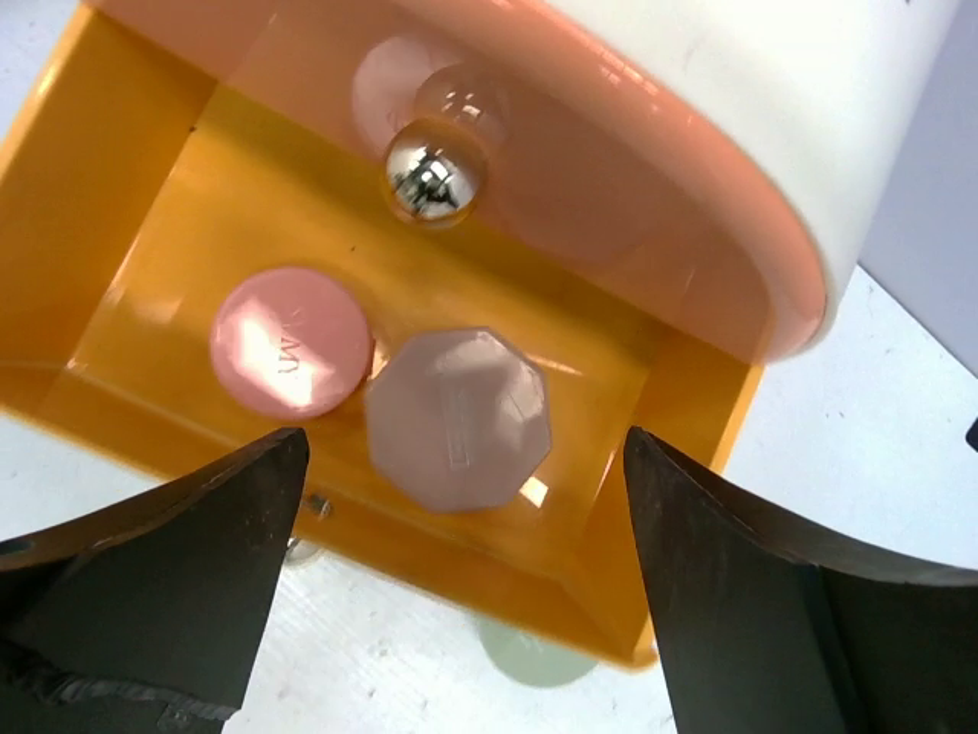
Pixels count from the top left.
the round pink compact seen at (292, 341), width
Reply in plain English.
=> That'd be about 2.2 inches.
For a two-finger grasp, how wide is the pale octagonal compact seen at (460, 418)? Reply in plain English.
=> Something like 2.5 inches.
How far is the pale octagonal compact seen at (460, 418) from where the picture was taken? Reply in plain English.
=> Close to 8.1 inches.
